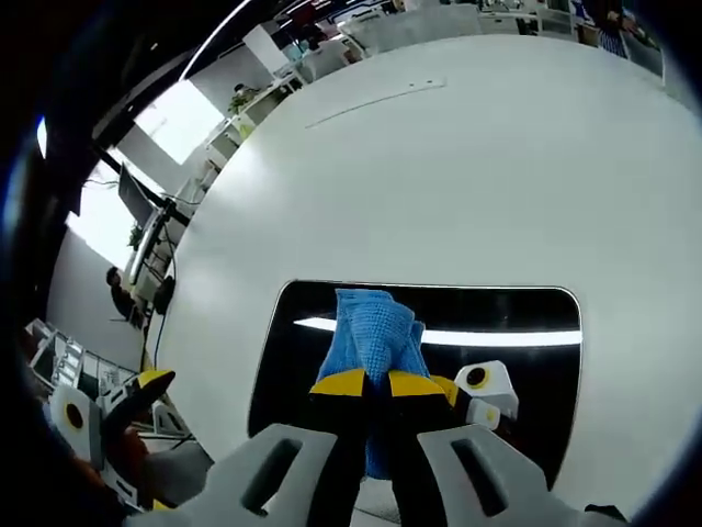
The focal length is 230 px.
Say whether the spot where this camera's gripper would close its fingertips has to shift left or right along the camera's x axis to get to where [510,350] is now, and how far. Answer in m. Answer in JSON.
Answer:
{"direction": "right", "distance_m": 0.069}

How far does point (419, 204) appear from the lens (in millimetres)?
179

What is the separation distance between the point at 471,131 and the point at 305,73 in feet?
6.896

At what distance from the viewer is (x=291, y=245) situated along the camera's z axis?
231 millimetres

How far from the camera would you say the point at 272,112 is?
0.771m

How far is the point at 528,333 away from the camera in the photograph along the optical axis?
0.100m

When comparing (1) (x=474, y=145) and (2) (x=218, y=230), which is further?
(2) (x=218, y=230)

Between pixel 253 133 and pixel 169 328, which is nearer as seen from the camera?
pixel 169 328

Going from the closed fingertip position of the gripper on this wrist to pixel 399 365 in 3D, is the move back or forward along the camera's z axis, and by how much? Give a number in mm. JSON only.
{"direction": "back", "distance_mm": 26}

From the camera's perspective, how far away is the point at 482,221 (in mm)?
148

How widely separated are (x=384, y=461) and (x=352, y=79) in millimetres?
742

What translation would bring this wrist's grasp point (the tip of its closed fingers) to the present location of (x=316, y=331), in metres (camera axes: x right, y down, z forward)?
(-0.046, -0.008, 0.037)

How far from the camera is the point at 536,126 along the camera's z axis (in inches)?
6.25

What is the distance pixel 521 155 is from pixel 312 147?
11.91 inches

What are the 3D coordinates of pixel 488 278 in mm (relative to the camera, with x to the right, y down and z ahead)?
(78, 7, 129)

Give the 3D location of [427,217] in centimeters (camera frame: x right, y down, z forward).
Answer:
(4.9, -3.7, 17.0)

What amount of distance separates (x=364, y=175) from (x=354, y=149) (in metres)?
0.064

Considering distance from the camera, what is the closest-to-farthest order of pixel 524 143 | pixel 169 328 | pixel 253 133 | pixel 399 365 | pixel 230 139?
1. pixel 399 365
2. pixel 524 143
3. pixel 169 328
4. pixel 253 133
5. pixel 230 139

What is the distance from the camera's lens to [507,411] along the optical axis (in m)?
0.084

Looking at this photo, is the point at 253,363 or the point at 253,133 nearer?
the point at 253,363

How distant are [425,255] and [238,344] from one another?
0.653ft

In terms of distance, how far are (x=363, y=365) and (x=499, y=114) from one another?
286 mm

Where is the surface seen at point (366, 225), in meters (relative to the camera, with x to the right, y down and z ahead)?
(0.003, -0.035, 0.195)

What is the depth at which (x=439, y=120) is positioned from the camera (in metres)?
0.225

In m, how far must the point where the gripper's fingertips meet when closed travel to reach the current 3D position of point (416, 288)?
0.050

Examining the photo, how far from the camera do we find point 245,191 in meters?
0.385

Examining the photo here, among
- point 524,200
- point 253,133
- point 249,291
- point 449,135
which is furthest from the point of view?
point 253,133
